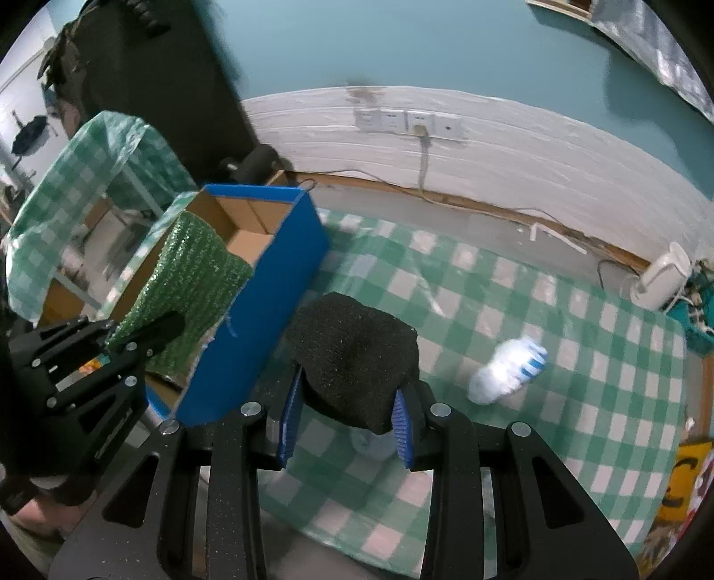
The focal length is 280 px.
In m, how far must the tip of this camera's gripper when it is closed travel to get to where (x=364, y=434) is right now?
0.179

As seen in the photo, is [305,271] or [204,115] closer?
[305,271]

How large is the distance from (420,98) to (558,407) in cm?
78.2

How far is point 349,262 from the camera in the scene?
1.229ft

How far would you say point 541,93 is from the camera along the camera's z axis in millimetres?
418

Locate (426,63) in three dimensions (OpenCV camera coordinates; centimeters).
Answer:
(21.2, -58.7, 51.5)

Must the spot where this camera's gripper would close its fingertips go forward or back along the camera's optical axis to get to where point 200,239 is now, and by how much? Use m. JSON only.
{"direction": "forward", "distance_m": 0.036}

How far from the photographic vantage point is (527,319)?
0.287m

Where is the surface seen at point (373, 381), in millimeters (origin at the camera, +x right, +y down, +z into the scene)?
(10, 33, 95)

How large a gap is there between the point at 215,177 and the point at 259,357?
91.7 cm

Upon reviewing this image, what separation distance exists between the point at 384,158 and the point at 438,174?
195 millimetres

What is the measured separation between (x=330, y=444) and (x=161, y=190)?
75.8 cm

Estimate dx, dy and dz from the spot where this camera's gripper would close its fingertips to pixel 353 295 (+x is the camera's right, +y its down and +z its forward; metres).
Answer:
(0.009, -0.029, 0.207)

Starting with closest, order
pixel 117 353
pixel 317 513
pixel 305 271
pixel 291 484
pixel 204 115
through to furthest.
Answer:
pixel 117 353 < pixel 317 513 < pixel 291 484 < pixel 305 271 < pixel 204 115

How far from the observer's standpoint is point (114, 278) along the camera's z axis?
3.813 ft

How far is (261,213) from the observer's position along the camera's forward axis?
41.3 centimetres

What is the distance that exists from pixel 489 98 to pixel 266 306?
0.726 metres

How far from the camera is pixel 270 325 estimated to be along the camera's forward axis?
32.1cm

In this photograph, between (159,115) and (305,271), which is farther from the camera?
(159,115)

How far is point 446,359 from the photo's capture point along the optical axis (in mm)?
292

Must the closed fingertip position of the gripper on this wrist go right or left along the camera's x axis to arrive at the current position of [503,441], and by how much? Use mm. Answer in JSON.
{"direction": "right", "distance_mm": 47}

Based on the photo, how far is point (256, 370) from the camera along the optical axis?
0.321 m

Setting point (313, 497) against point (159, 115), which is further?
point (159, 115)

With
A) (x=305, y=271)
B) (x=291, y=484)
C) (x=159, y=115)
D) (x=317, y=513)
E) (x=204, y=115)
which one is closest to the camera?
(x=317, y=513)

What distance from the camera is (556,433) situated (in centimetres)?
21.5

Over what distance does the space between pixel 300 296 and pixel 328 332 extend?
276 mm

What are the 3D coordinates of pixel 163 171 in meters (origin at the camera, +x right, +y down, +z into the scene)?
(-0.516, -0.333, 0.604)
